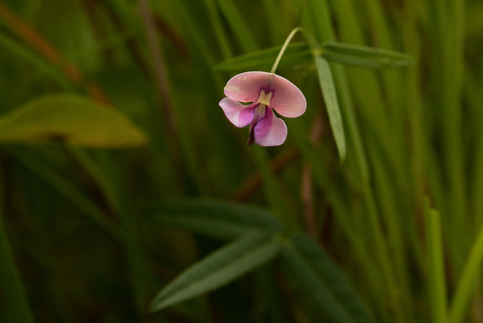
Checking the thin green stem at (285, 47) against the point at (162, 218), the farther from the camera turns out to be the point at (162, 218).
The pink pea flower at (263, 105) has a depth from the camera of 151 mm.
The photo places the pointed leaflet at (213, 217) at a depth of 216 mm.
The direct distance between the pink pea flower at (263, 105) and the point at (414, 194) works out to 104 mm.
